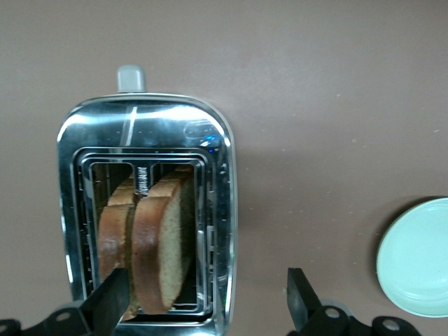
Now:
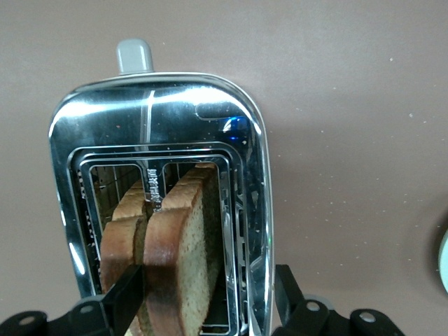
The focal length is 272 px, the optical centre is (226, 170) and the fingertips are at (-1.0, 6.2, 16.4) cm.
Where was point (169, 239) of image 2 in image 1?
[153, 216]
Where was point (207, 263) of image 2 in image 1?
[181, 249]
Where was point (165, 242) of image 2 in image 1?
[150, 219]
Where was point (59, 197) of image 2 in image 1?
[60, 187]
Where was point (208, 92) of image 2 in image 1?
[191, 110]
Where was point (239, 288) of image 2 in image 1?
[207, 270]
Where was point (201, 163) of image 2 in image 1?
[181, 166]
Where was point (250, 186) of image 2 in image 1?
[220, 184]
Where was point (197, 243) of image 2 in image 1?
[174, 228]
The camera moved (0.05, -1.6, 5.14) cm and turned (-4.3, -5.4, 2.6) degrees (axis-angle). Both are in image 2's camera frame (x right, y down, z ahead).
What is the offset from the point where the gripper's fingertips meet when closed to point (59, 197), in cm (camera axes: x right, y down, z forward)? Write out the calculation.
Match in image 1: (60, 187)
Lens distortion: small
Corrected for the turn = (60, 187) rotated by (4.3, 5.4, -2.6) degrees = (94, 173)
Parallax in x = 94 - 59 = 35 px
Pixels from centre = 94 - 226 = -132 px
Depth = (focal length * move right - pixels from centre * move ahead) / parallax = (272 * 0.05 - (-132) * 5.14) / 35 = (13.6 - (-678.48)) / 35 = 692.08 / 35 = 19.8 cm
Right of the camera: about -12.3 cm
Down from the camera: about 1.9 cm
Offset = (right, down, depth) - fingertips = (-12.3, 1.9, 19.8) - (-1.0, 6.2, 16.4) = (-11.3, -4.3, 3.4) cm
Would closing now pinch that exact spot? no
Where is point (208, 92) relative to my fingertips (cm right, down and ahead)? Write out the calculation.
Match in image 1: (191, 110)
Lens distortion: small
Corrected for the turn = (191, 110) rotated by (4.3, 5.4, -2.6) degrees = (213, 90)
Parallax in x = 213 - 208 = 5 px, too small to triangulate
Depth: about 16.2 cm
Right of the camera = (x - centre x) * depth / focal length = (208 - 226) * 16.2 / 272 = -1.1 cm
Down from the camera = (y - centre y) * depth / focal length = (92 - 170) * 16.2 / 272 = -4.6 cm
Offset = (right, down, depth) - fingertips = (-1.1, -4.6, 16.2) - (-1.0, 6.2, 16.4) = (-0.1, -10.8, -0.2) cm
Would closing now pinch that exact spot? no
